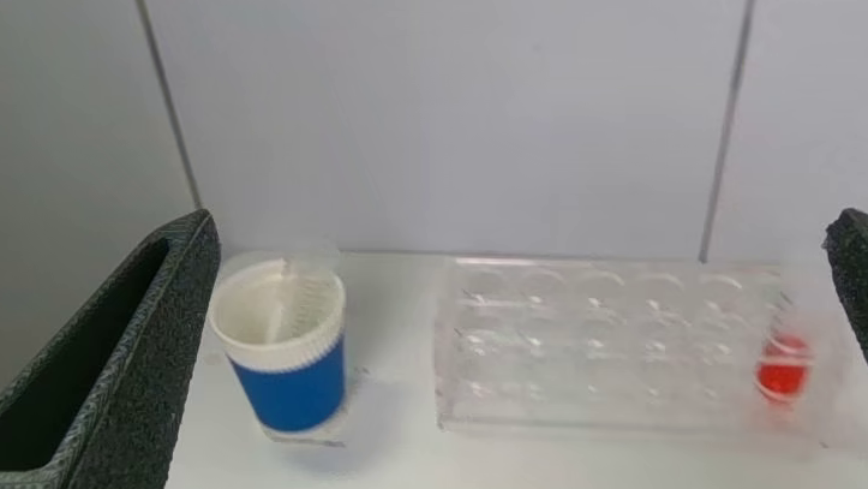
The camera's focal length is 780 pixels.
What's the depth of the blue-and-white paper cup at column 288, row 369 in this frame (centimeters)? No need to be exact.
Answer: 45 cm
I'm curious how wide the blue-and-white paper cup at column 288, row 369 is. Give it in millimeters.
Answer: 68 mm
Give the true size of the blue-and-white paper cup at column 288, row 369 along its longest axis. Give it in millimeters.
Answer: 110 mm
